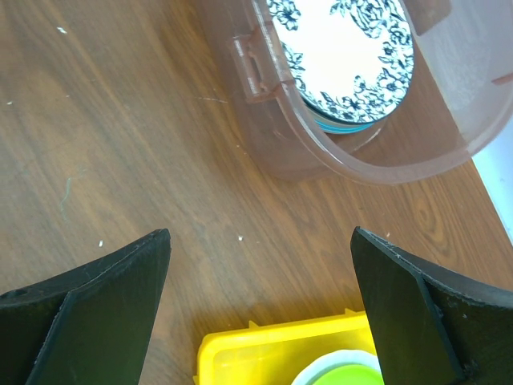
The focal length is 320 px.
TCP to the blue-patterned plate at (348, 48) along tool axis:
312 mm
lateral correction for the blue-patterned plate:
108 mm to the right
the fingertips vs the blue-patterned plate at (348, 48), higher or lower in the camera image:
lower
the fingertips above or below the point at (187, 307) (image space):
above
